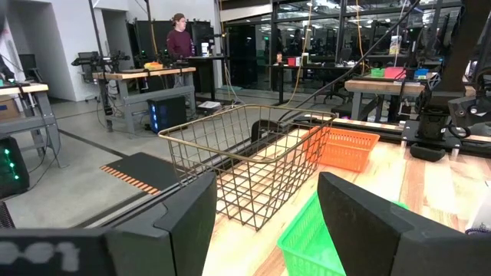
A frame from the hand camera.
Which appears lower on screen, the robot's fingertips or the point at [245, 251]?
In the camera image, the point at [245, 251] appears lower than the robot's fingertips.
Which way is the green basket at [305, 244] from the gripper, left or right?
Confirmed: right.
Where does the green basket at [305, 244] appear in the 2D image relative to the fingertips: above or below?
The green basket at [305, 244] appears below the fingertips in the 2D image.
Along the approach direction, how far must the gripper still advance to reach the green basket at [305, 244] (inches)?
6.0in ahead.
